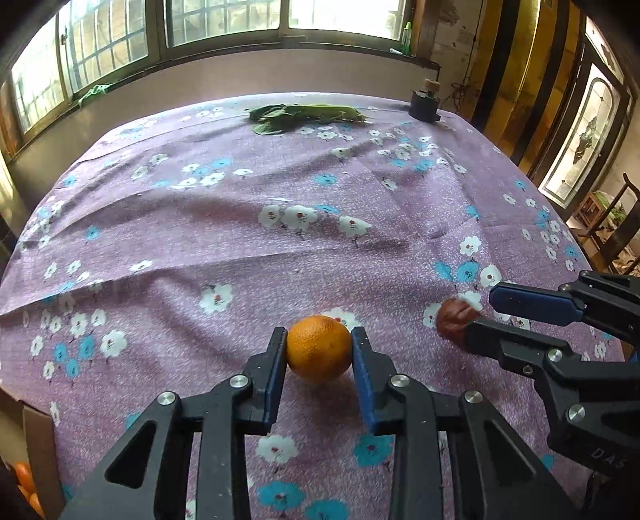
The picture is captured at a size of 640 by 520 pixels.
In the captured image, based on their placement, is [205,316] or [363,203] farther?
[363,203]

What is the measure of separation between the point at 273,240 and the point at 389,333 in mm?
109

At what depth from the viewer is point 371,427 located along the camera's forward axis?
6.6 cm

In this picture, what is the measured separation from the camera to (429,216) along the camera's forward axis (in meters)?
0.220

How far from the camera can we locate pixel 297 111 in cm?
31.4

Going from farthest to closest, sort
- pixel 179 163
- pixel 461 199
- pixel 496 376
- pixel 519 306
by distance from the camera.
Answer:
1. pixel 179 163
2. pixel 461 199
3. pixel 496 376
4. pixel 519 306

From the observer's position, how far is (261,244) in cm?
18.4

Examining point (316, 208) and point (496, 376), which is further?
point (316, 208)

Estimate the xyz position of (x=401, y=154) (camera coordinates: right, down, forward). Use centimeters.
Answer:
(10.8, -15.4, 29.0)

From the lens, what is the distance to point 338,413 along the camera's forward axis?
0.393 feet

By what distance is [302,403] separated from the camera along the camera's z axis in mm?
122

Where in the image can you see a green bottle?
(407, 36)

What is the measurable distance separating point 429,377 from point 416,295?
0.058 metres

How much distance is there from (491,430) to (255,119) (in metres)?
0.435

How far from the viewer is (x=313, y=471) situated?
99 millimetres

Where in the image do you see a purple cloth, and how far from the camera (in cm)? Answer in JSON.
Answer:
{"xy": [247, 256], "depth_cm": 17.5}

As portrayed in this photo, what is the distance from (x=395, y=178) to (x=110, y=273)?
0.967ft

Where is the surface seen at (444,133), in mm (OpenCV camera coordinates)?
(234, -256, 368)

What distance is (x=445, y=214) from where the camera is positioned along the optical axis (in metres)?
0.215
